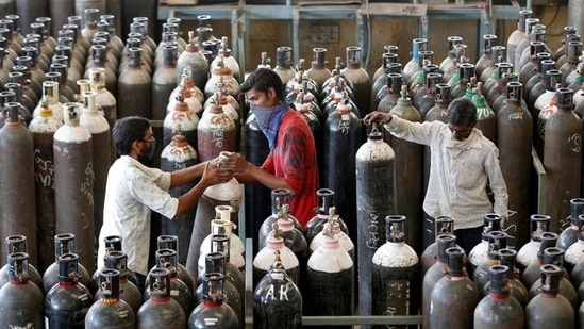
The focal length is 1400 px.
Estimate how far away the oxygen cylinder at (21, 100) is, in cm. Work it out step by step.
Endpoints: (7, 83), (30, 120)
Actual size ≈ 23.8 cm
Size in pixels = √((30 − 7)² + (120 − 83)²) = 44 px
Depth = focal length × actual size / size in pixels = 1400 × 23.8 / 44 = 757.3 cm
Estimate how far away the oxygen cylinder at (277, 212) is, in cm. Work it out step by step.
Endpoints: (289, 190), (258, 249)
Actual size ≈ 29.3 cm
Size in pixels = √((289 − 258)² + (249 − 190)²) = 67 px
Depth = focal length × actual size / size in pixels = 1400 × 29.3 / 67 = 612.2 cm
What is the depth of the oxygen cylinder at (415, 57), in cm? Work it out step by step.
Endpoints: (421, 38), (407, 81)
Actual size ≈ 28.4 cm
Size in pixels = √((421 − 407)² + (81 − 38)²) = 45 px
Depth = focal length × actual size / size in pixels = 1400 × 28.4 / 45 = 883.6 cm
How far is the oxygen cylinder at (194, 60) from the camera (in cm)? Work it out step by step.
Endpoints: (193, 31), (193, 82)
Actual size ≈ 30.4 cm
Size in pixels = 82 − 31 = 51 px
Depth = focal length × actual size / size in pixels = 1400 × 30.4 / 51 = 834.5 cm
